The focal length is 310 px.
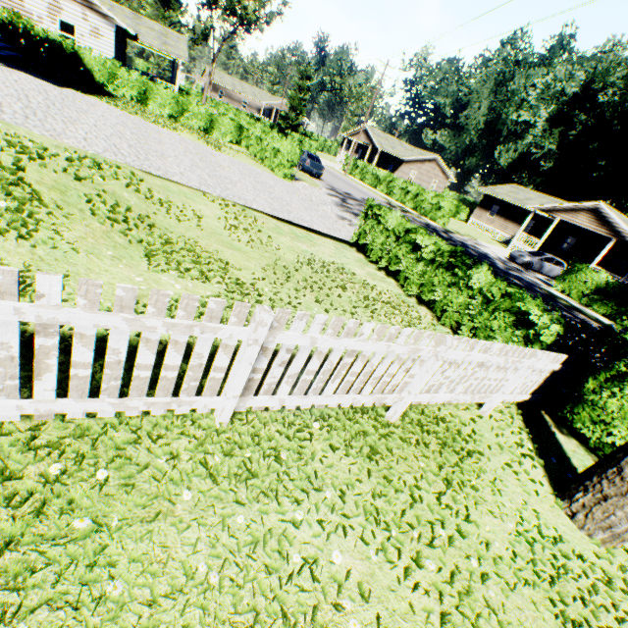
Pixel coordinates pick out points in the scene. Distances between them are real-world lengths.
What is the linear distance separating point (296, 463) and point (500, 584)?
7.70ft

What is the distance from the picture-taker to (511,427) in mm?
5754

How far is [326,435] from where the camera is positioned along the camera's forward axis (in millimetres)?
3475

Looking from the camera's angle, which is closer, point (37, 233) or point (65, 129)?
point (37, 233)

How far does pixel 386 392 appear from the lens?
4004 millimetres

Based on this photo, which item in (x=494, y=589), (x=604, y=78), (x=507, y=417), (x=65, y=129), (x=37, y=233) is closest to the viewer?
(x=494, y=589)

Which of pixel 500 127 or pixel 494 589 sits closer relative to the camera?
pixel 494 589

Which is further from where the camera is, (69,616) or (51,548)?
(51,548)

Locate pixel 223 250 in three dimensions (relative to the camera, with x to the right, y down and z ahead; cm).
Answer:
(-190, -132, 656)

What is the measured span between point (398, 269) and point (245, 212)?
5.33 meters

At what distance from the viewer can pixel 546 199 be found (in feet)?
127

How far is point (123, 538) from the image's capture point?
6.64 ft

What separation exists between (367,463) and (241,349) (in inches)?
80.2

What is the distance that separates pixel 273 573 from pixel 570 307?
21.3 metres

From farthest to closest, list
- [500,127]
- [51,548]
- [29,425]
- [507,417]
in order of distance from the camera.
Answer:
1. [500,127]
2. [507,417]
3. [29,425]
4. [51,548]

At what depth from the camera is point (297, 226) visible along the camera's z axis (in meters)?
11.7

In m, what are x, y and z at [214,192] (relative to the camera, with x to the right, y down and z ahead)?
(-3.10, -3.78, 9.79)

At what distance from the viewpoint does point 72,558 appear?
1.83 metres

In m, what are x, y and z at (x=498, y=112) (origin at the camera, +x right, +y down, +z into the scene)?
(36.93, -40.26, 62.69)

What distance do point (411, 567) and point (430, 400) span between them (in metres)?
2.24

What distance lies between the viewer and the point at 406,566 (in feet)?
9.01

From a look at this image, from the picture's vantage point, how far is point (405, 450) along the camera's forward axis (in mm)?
4066

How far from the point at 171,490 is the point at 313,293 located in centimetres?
509
